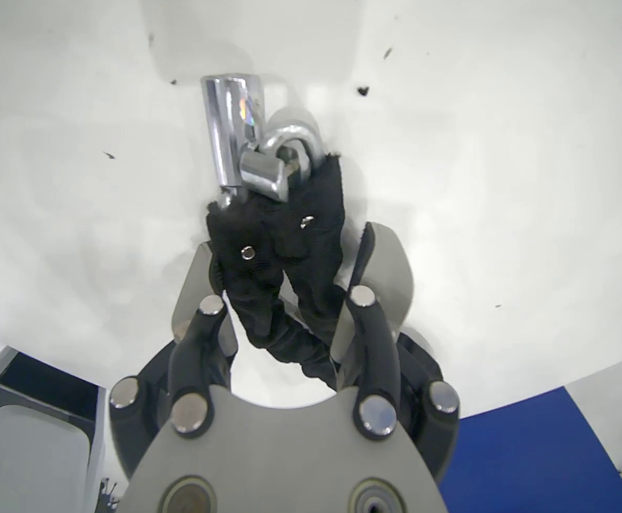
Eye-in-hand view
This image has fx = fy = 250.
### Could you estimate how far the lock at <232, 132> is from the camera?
7.6 cm

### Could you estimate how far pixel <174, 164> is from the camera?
9.7 cm

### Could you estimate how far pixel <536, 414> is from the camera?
33.5 cm

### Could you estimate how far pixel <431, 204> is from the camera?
11.8 cm

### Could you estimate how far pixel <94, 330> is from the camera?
17.0 cm

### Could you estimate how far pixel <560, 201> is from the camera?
12.1 cm

